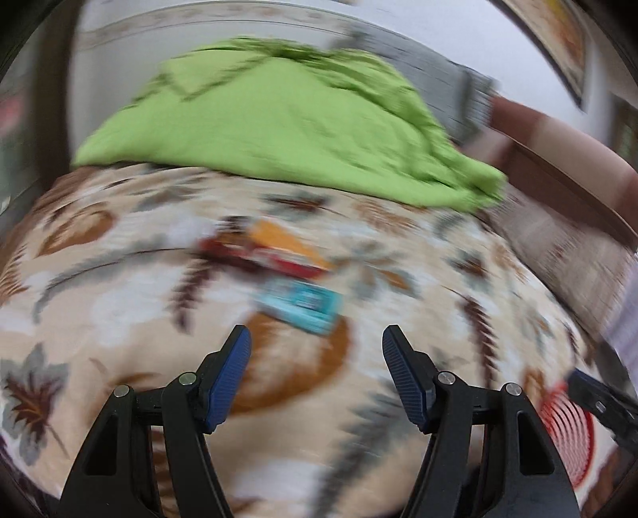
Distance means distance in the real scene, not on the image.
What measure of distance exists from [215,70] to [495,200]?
0.918 metres

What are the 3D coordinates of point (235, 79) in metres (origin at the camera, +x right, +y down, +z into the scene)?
(-0.214, -0.481, 0.472)

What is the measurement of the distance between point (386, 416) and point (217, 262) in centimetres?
25.6

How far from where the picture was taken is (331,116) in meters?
0.577

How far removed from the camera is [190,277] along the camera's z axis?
0.851 ft

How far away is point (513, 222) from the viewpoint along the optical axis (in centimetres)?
57.7

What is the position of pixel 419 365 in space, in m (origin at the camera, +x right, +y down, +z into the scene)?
(0.039, 0.038, 0.083)

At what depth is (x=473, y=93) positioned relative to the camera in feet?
2.143

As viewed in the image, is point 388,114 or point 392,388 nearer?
point 392,388

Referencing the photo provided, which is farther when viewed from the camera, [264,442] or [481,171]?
[481,171]

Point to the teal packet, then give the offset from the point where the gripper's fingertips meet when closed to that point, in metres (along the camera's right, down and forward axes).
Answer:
[303, 305], offset (-0.014, 0.006, 0.119)

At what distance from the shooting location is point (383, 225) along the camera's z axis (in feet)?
1.534

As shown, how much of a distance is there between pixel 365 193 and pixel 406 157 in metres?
0.243

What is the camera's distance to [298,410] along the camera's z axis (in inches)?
6.93

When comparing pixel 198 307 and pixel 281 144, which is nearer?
pixel 198 307

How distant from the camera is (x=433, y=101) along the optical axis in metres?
0.721

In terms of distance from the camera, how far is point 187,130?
43.8 centimetres

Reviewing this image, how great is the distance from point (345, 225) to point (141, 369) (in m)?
0.370
